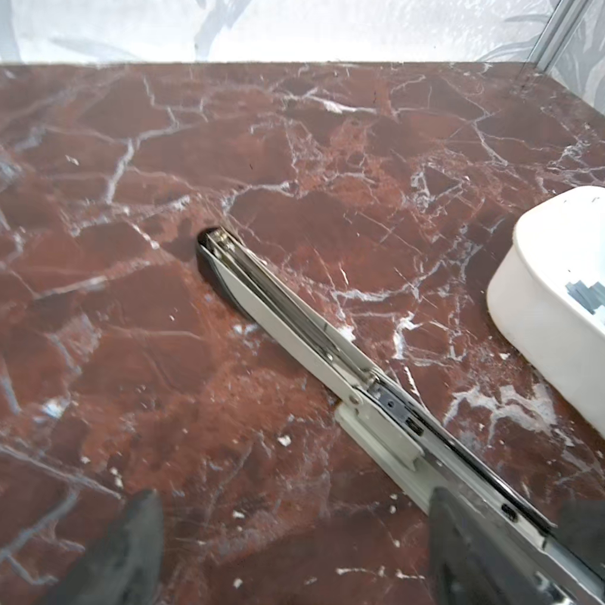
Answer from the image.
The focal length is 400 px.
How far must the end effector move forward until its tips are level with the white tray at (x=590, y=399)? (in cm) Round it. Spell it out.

thirteen centimetres

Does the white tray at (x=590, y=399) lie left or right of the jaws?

right

